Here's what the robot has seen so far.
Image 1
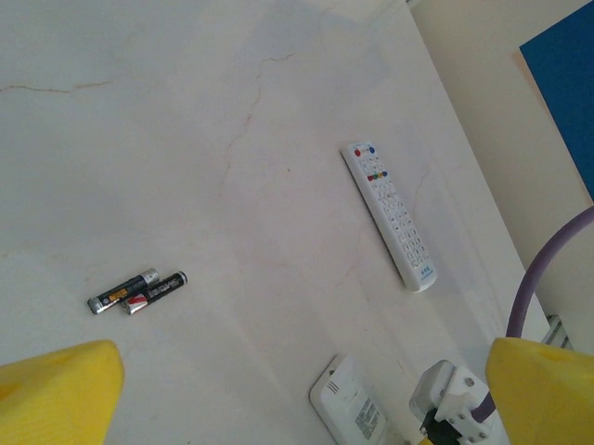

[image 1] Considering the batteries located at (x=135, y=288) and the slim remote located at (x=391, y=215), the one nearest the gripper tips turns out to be the batteries.
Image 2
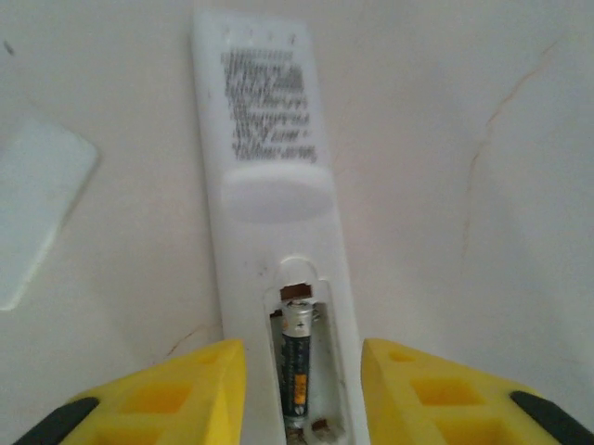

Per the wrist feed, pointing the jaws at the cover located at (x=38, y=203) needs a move up.
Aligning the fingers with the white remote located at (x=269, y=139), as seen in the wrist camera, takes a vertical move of 4 centimeters up.
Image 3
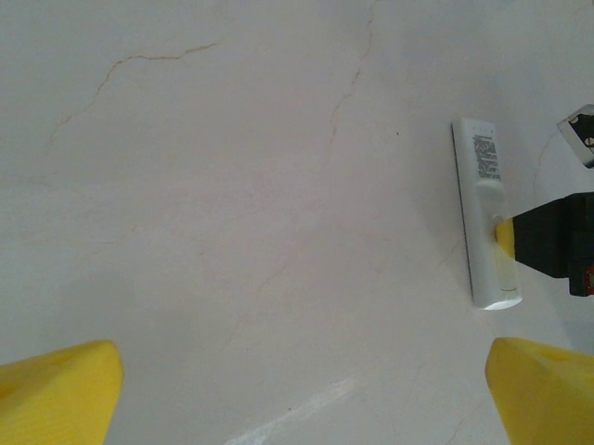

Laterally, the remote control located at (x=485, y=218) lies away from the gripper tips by 17 centimeters to the right.
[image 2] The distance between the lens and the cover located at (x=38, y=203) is 12 centimeters.
